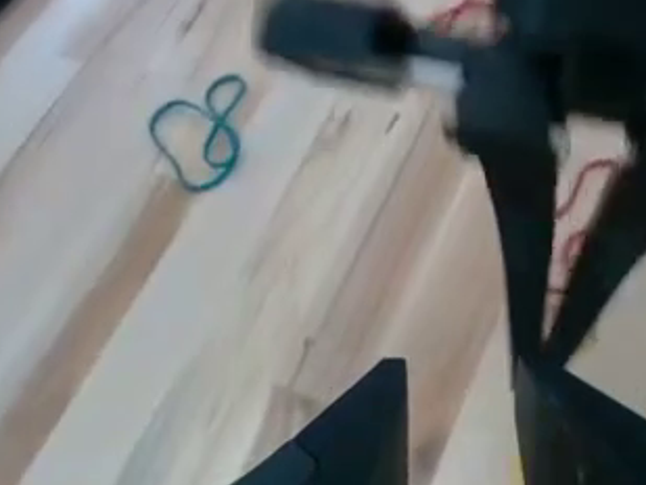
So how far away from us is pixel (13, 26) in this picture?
496 millimetres
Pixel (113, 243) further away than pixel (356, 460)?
yes
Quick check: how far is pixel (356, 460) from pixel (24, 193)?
391 millimetres
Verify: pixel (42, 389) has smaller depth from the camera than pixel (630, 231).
no
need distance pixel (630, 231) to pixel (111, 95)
354 millimetres
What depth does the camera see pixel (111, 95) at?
438 millimetres
